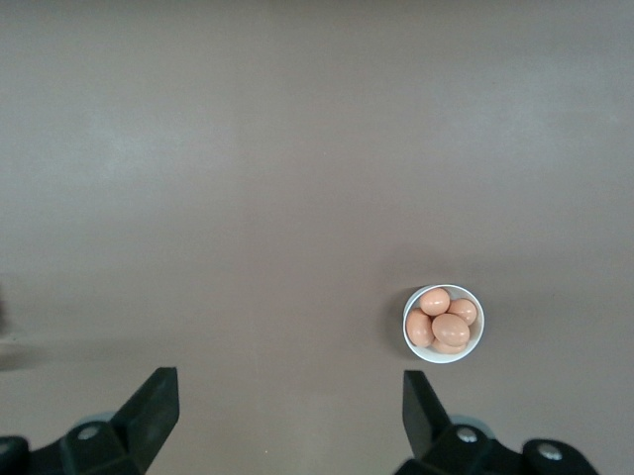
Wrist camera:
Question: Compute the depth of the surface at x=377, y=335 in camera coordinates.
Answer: Approx. 59.7 cm

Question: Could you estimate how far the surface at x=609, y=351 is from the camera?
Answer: Approx. 61.1 cm

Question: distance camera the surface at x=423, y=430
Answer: Approx. 11.9 cm

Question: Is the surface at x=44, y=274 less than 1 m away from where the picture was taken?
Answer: Yes

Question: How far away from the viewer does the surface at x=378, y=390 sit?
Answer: Approx. 60.9 cm

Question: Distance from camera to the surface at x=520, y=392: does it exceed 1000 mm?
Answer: No

